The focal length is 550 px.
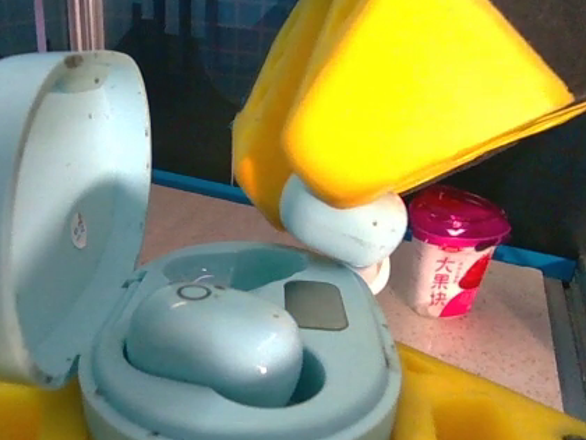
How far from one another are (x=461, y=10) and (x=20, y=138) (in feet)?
0.196

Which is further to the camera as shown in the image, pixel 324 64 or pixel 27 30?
pixel 27 30

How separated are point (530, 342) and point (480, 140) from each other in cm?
52.0

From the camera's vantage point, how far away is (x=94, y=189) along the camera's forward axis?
0.085 meters

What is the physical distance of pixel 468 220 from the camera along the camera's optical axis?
1.720 ft

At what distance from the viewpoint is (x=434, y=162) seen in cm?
8.0

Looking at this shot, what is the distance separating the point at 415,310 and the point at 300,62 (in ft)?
1.621

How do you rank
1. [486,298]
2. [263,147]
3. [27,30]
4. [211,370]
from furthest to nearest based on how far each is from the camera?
[27,30], [486,298], [263,147], [211,370]

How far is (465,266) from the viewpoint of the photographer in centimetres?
53.1

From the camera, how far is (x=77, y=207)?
79mm

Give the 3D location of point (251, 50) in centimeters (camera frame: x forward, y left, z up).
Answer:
(74.5, 5.8, 23.7)

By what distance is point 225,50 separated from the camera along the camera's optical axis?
75.7cm

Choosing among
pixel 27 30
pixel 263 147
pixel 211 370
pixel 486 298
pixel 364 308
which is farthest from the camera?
pixel 27 30

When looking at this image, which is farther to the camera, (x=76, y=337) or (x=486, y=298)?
(x=486, y=298)

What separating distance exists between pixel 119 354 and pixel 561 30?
3.01 inches

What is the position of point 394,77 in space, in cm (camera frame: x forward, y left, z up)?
(7.7, -1.4, 2.0)

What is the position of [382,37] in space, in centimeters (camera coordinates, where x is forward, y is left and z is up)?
(7.6, -1.3, 2.6)

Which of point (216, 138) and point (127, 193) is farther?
point (216, 138)

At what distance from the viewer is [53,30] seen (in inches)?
29.86

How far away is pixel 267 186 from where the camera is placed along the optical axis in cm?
9.6

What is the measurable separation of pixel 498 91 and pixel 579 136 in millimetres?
656

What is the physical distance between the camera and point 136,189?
0.318 feet
